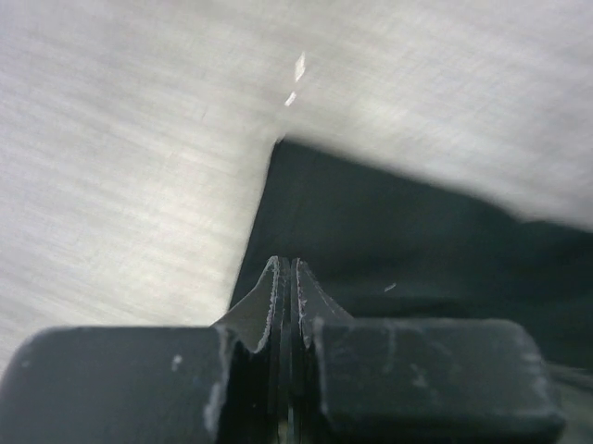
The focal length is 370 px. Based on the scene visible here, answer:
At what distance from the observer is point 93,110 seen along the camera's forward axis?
0.214 meters

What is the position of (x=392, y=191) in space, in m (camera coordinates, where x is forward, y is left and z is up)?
(0.207, -0.054, 0.018)

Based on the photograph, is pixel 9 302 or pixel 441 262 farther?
pixel 9 302

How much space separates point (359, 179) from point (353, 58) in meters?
0.066

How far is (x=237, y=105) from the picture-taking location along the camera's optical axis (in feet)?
0.678

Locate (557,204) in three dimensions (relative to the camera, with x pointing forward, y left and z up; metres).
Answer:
(0.200, -0.144, 0.011)

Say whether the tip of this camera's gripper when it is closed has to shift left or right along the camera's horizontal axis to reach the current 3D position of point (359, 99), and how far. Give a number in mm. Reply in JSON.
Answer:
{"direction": "right", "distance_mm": 38}

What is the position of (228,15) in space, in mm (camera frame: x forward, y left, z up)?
(199, 38, 115)

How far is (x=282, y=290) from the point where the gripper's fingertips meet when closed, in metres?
0.040

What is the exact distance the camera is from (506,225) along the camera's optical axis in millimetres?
204

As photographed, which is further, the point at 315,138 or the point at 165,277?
the point at 165,277

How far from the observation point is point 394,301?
21.6 centimetres

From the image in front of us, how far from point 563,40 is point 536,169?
0.219 ft

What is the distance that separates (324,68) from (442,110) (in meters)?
0.068

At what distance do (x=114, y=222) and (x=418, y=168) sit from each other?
0.185 meters

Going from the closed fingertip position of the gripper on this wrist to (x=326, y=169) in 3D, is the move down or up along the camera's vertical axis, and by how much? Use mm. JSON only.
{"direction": "up", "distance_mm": 49}

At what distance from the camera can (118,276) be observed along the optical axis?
231 mm

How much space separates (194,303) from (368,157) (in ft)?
0.457

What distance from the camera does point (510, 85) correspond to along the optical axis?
0.192 meters

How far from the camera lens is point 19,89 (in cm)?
21.6

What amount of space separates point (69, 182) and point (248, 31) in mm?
142

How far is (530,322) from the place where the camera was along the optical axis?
0.210m

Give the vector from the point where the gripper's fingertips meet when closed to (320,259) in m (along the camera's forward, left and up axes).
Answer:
(0.066, -0.017, -0.003)

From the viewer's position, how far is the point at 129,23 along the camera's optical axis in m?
0.204

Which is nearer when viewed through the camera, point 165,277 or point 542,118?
point 542,118
